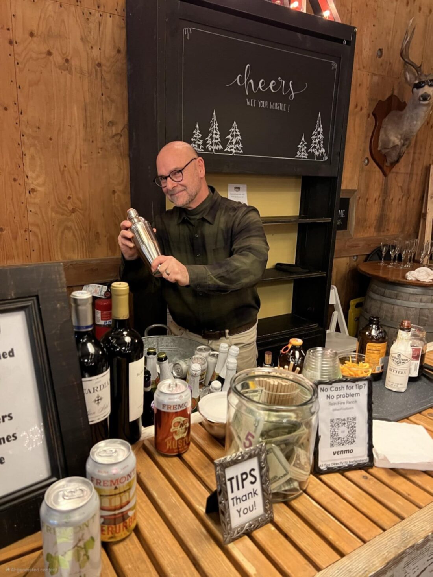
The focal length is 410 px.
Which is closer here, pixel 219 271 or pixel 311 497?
pixel 311 497

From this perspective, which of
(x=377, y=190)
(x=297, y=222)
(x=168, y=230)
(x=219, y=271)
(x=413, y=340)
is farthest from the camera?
(x=377, y=190)

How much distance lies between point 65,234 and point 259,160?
3.90 feet

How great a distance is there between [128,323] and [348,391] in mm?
498

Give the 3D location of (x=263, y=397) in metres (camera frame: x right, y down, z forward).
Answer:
(0.10, 0.23, 0.85)

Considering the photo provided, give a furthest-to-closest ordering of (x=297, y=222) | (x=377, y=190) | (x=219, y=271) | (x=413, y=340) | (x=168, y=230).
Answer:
(x=377, y=190)
(x=297, y=222)
(x=168, y=230)
(x=219, y=271)
(x=413, y=340)

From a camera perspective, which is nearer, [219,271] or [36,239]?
[219,271]

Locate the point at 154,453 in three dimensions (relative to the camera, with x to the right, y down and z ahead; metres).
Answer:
(-0.14, 0.36, 0.91)

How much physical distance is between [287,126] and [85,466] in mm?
2320

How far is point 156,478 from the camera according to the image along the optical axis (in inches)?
32.7

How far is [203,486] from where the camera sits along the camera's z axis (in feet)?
2.66

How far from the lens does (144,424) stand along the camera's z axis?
115 centimetres

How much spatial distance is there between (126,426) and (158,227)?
136 centimetres

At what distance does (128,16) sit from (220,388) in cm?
202

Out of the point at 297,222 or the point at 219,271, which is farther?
the point at 297,222

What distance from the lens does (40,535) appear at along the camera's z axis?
688 mm

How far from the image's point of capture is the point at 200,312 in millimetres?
2057

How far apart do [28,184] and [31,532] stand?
1.87m

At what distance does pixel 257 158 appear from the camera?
94.5 inches

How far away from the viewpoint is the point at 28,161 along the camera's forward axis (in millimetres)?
2127

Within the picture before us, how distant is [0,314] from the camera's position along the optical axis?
66 cm

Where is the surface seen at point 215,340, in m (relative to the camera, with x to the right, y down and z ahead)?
(-0.01, 0.27, 2.10)

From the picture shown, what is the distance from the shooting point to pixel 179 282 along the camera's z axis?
1458mm
